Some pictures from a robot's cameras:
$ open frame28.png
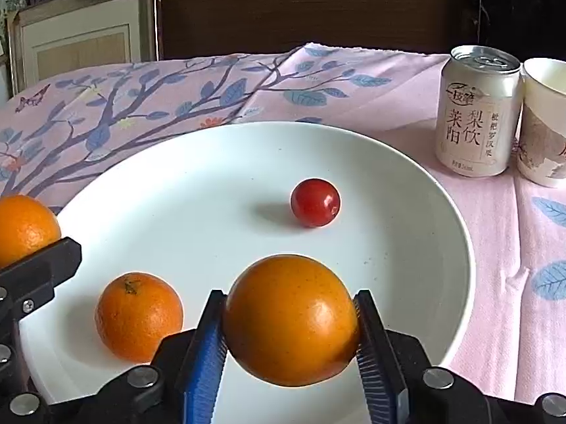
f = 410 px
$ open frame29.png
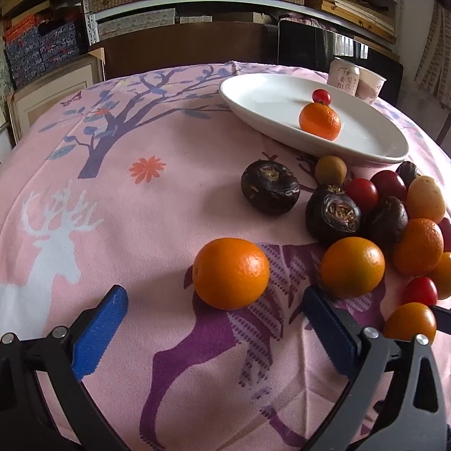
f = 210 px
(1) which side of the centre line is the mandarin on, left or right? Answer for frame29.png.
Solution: Right
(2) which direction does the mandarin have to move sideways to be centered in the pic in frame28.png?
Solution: Right
